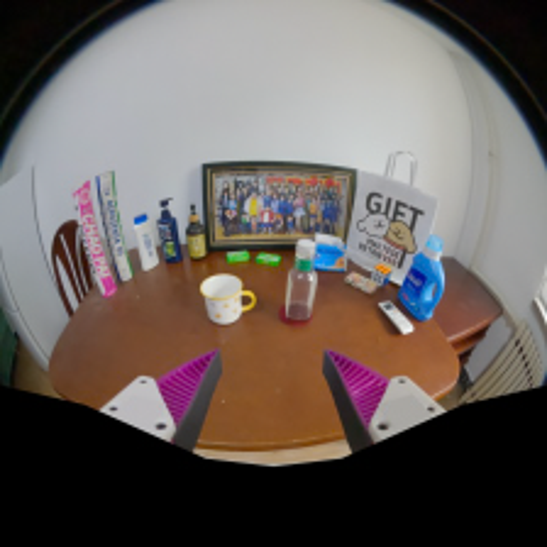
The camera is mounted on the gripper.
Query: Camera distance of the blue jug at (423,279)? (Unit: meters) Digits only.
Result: 0.496
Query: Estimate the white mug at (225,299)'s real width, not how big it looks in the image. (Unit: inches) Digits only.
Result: 4.7
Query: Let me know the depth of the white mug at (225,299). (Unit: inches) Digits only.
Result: 18.0
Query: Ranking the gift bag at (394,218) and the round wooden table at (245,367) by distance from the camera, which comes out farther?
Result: gift bag
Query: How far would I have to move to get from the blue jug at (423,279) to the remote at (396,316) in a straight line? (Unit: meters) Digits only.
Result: 0.132
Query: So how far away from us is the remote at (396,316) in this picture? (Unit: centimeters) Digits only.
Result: 51.4
